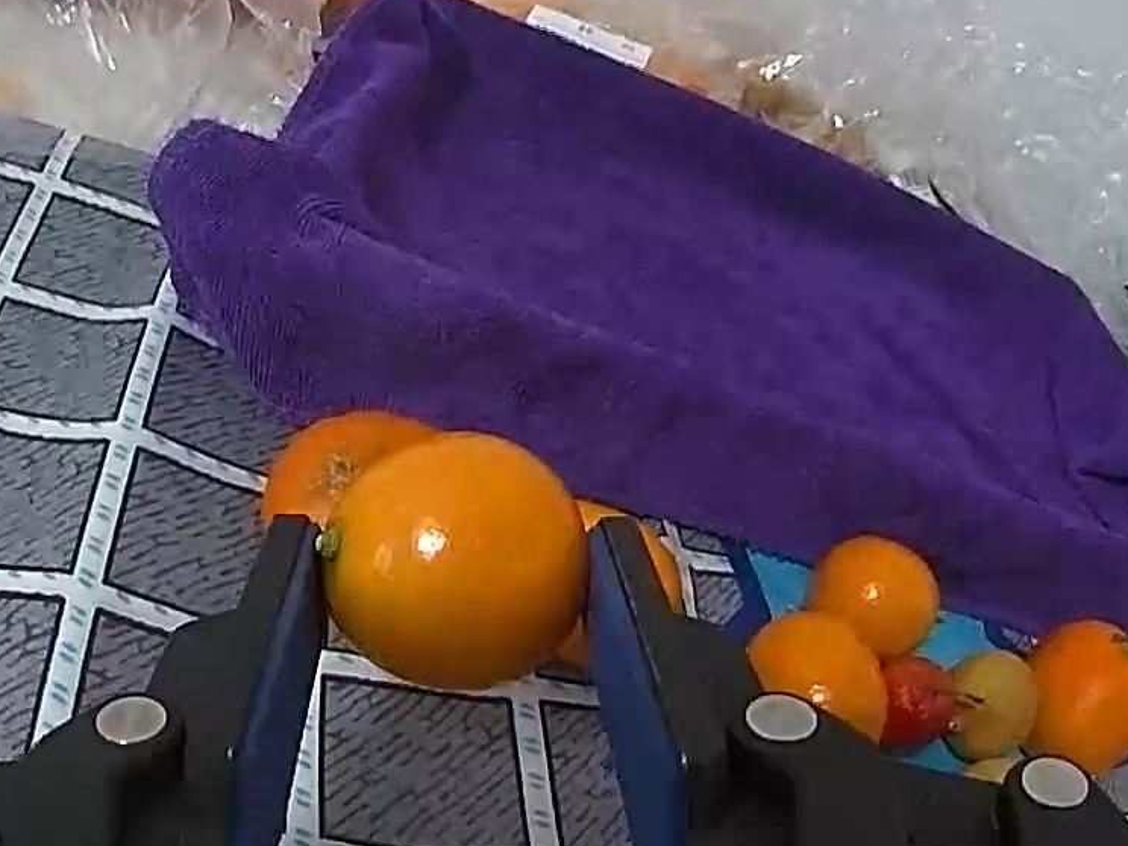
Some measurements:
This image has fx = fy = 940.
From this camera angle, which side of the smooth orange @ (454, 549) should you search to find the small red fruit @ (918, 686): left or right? right
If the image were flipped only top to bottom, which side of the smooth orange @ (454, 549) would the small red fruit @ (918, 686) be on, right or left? right
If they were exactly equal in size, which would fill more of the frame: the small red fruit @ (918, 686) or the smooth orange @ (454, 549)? the smooth orange
